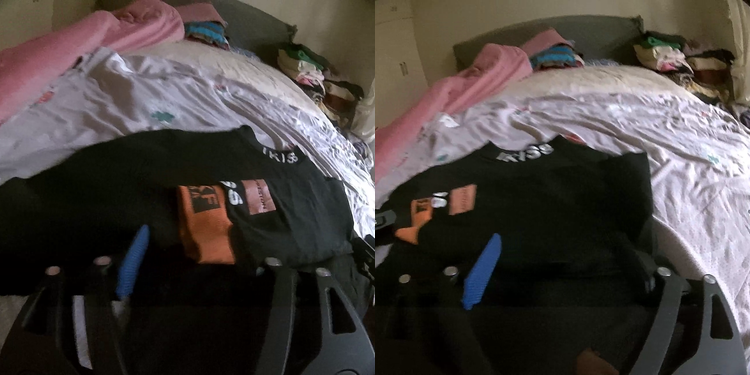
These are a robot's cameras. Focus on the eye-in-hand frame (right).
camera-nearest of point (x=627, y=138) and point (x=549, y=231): Point (x=549, y=231).
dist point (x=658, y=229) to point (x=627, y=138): 198 millimeters.
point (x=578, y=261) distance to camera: 153 millimeters.
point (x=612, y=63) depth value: 1341 millimeters.
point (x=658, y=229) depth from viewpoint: 165 millimeters.
